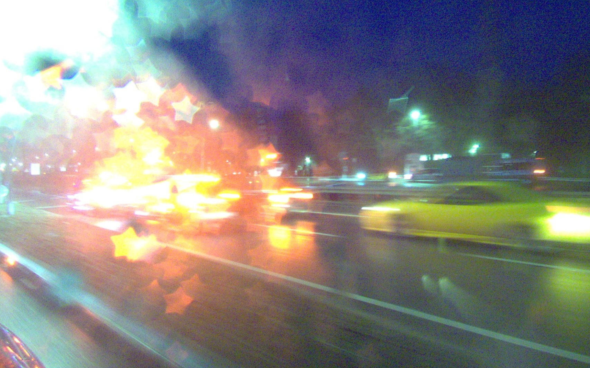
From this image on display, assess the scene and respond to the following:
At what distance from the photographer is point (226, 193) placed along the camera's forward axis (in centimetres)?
920

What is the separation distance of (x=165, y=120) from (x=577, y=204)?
25.1 m

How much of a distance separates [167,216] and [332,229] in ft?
14.7

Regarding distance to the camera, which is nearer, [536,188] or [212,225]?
[536,188]

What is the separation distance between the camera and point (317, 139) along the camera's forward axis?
75.7 metres

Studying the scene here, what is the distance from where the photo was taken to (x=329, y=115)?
6950 cm

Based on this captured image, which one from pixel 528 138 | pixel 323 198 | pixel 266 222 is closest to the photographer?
pixel 266 222

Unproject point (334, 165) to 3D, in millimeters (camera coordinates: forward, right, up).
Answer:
(60410, 6875, 3108)

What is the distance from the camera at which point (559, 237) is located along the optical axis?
6018 mm

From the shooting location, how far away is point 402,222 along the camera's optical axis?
7.93 meters

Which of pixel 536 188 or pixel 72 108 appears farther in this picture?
pixel 72 108

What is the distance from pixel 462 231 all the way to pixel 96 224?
1039 centimetres

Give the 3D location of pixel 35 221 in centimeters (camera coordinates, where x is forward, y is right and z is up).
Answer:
(1067, -818, -114)

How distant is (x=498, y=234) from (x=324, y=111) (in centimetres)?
6471

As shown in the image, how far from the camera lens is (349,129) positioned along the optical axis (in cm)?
6250

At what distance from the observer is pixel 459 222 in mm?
7036

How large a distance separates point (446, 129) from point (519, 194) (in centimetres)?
4365

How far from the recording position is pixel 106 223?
433 inches

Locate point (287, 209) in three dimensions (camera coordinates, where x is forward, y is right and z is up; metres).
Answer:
(11.31, -0.24, -0.80)

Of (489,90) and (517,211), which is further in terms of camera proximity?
(489,90)

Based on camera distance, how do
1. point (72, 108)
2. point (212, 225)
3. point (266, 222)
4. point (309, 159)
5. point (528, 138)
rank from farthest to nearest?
point (309, 159)
point (528, 138)
point (72, 108)
point (266, 222)
point (212, 225)

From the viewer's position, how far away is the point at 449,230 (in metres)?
7.18

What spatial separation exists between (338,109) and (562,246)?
5811 centimetres
